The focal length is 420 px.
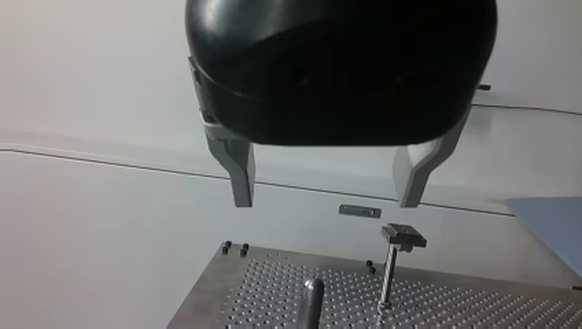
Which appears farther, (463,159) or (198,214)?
(463,159)

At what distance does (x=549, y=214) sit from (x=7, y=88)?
1.65 m

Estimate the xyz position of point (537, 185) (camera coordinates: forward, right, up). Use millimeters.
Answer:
(1274, 735, -25)

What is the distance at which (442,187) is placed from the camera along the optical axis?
1.29 meters

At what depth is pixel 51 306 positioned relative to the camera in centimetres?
124.4

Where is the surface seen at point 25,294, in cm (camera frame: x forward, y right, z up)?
(123.9, -80.2, -34.6)

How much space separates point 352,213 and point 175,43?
2.402 ft

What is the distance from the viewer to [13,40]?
1280 millimetres

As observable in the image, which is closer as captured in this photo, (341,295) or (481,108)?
(341,295)

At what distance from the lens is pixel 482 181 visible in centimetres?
128.2

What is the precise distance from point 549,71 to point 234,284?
1.15m

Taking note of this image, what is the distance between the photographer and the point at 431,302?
58.9 cm

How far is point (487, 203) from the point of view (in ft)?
3.95

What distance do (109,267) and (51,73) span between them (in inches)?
24.81

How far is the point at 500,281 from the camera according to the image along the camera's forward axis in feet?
2.34

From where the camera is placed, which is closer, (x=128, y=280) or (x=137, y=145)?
(x=128, y=280)

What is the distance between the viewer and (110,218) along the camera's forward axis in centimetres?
118.6

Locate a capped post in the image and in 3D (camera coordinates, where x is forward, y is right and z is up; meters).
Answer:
(401, 239), at (0.495, 0.125, -0.073)
